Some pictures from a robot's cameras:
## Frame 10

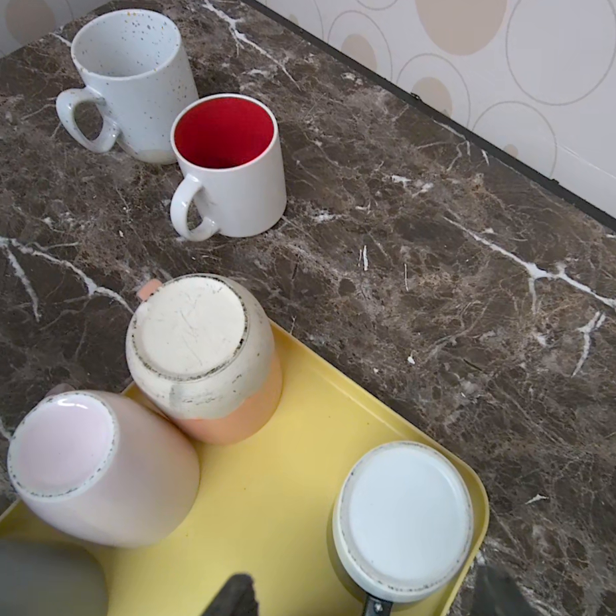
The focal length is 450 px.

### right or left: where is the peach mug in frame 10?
Left

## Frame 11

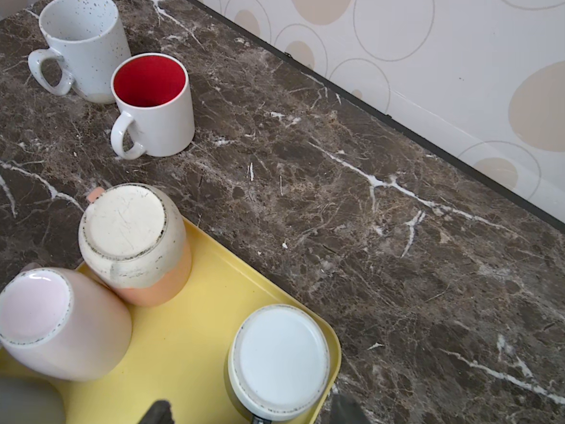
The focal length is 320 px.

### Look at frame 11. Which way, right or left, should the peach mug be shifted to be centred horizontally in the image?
Right

